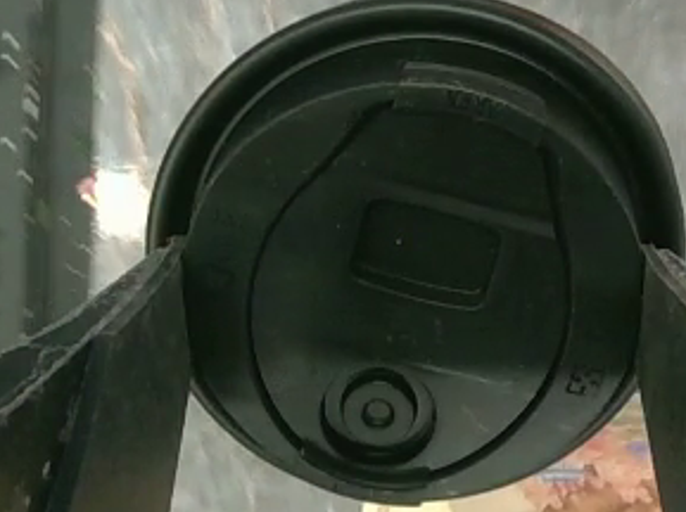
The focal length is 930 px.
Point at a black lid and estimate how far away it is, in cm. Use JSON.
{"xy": [418, 190], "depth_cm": 14.2}
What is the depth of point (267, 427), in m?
0.15
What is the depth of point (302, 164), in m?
0.14
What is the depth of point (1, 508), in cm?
7.7
